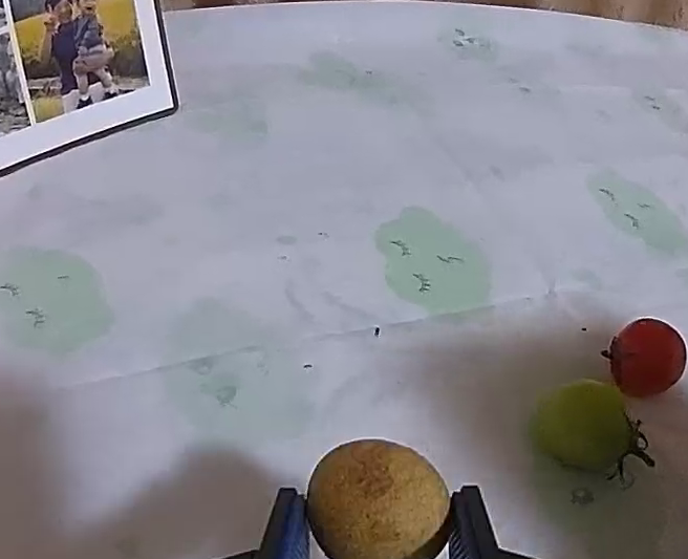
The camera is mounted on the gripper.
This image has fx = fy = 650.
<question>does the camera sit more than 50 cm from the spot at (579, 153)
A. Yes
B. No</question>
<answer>B.</answer>
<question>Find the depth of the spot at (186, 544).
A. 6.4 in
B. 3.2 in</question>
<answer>A.</answer>
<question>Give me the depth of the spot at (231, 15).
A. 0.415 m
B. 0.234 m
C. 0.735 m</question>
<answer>A.</answer>
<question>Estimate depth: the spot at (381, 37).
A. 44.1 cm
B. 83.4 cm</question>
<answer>A.</answer>
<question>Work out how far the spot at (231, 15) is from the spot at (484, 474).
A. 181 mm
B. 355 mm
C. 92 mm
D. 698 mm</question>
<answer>B.</answer>
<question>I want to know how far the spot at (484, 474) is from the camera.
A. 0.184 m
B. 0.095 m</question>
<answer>A.</answer>
